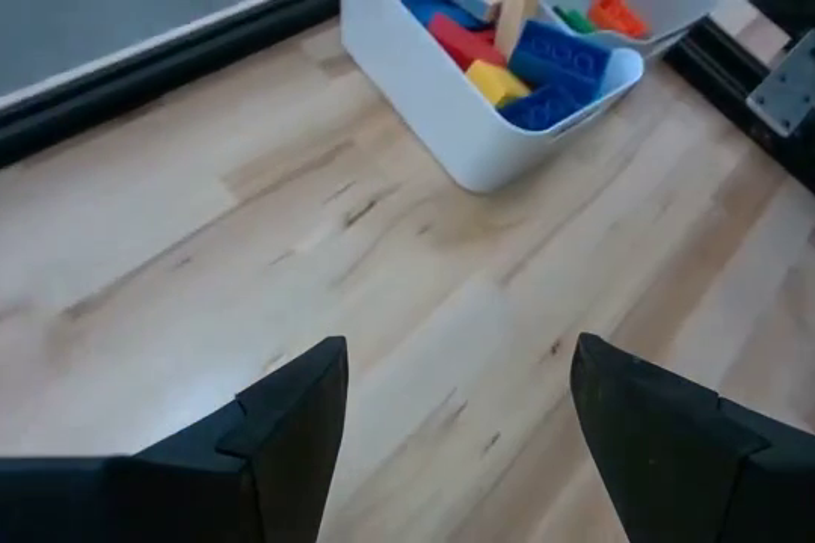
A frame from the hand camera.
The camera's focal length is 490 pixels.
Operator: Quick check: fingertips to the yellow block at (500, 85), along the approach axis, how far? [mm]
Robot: Approx. 229 millimeters.
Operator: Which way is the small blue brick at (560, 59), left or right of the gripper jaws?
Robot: Should be right.
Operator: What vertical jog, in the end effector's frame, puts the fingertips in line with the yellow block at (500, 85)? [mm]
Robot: It's 64 millimeters up.
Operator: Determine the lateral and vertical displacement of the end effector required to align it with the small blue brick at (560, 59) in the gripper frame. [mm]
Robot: Go 91 millimeters right and 82 millimeters up.
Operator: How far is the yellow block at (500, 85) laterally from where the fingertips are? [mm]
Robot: Looks like 44 millimeters right.
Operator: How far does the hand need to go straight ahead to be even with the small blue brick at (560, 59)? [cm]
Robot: 27.0 centimeters ahead.
